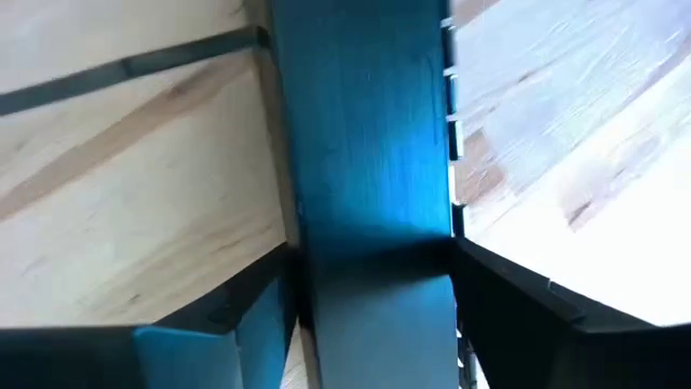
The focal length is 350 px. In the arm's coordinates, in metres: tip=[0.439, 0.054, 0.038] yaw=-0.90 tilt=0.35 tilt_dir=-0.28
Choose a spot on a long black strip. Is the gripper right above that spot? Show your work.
Long black strip: at (121, 70)
Where the gripper would land: (379, 255)
Error right in the image ≈ -0.079 m
Error up in the image ≈ 0.059 m
Image right, in the arm's axes = (cos(yaw), sin(yaw)) = (cos(-0.90), sin(-0.90)) = (0.622, -0.783)
Image up, in the arm's axes = (-sin(yaw), cos(yaw)) = (0.783, 0.622)
Move = error right · image right + error up · image up = -0.079 · (0.622, -0.783) + 0.059 · (0.783, 0.622) = (-0.003, 0.099) m
Target = tip + move = (0.439, 0.054) + (-0.003, 0.099) = (0.436, 0.153) m
Distance to move = √((-0.003)² + 0.099²) = 0.099 m
Lined up (within 0.02 m)? 0.099 ≥ 0.02, so no
